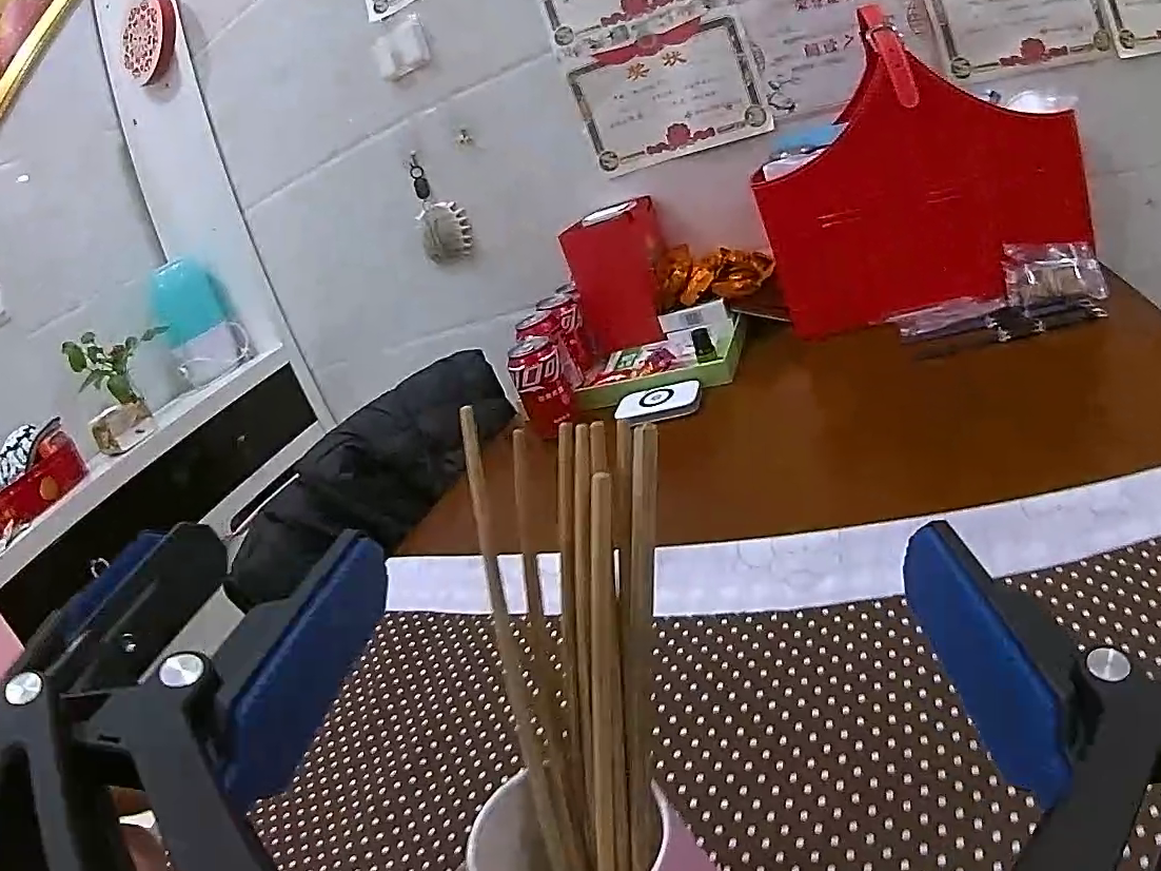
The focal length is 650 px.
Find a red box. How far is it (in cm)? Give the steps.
Pixel: (616, 247)
Opposite edges: (577, 290), (657, 266)
Span in the image = √((657 − 577)² + (290 − 266)²) = 84 px
Real span ≈ 11.6 cm
Depth = focal length × real span ÷ span in the image = 650 × 11.6 ÷ 84 = 89.8 cm
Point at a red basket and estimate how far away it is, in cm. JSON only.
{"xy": [903, 213], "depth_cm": 69.7}
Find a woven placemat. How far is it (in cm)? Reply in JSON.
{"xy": [827, 766], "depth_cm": 27.5}
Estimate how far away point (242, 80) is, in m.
1.07
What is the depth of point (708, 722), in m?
0.33
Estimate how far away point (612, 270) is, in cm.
89.2
